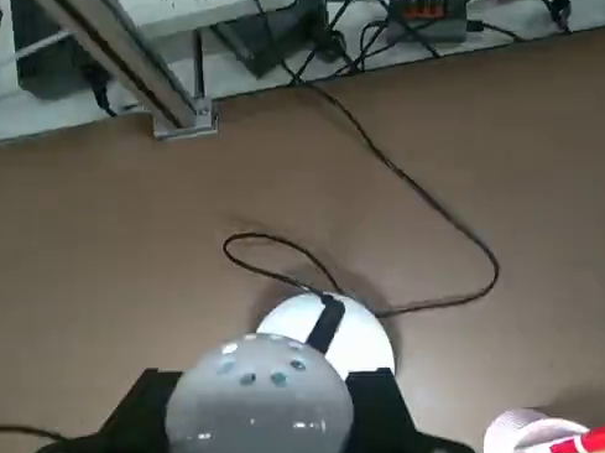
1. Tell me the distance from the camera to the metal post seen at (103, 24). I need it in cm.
about 41.2cm
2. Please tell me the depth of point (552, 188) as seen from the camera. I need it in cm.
about 52.0cm
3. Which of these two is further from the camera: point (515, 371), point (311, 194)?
point (311, 194)
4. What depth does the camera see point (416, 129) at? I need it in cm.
about 56.2cm
